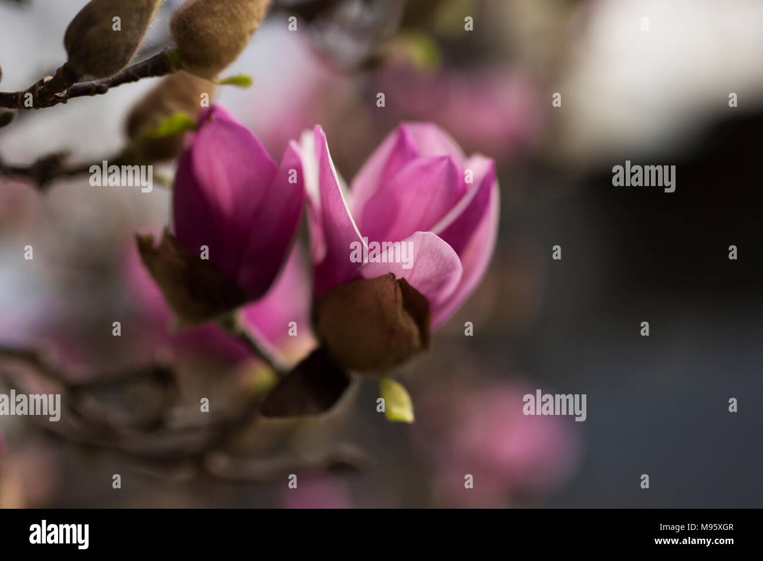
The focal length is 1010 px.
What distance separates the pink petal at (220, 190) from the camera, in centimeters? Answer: Looks like 32.5 centimeters.
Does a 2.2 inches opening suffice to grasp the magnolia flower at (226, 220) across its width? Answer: Yes
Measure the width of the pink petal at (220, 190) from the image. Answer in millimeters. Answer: Approximately 29 millimeters.
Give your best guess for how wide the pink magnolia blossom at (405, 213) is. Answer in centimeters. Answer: My estimate is 6.1 centimeters.
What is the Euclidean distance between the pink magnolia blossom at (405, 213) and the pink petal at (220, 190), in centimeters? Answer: About 6.1 centimeters, straight-line.
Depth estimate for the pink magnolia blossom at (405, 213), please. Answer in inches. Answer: The depth is 12.4 inches.
